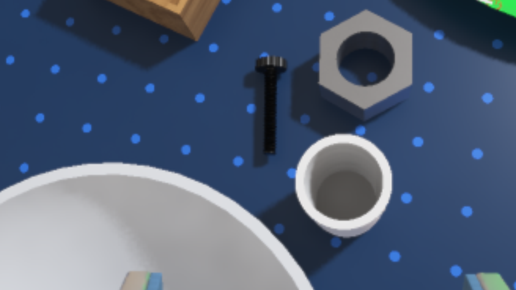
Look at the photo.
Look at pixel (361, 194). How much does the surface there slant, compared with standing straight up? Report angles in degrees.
90 deg
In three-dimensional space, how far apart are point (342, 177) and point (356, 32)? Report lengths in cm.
6.2 cm
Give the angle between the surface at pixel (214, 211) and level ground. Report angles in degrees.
66 deg
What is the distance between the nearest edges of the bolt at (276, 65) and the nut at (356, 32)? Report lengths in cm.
1.6 cm
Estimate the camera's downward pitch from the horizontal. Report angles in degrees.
75 deg
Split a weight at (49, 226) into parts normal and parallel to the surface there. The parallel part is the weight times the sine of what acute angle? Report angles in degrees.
54 deg
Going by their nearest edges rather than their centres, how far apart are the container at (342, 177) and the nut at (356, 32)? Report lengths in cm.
2.0 cm
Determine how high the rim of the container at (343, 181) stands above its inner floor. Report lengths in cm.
5.1 cm
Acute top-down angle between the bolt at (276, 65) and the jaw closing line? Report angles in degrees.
89 deg
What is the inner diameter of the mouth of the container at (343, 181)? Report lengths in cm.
2.8 cm
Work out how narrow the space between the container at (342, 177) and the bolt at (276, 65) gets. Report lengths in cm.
2.0 cm
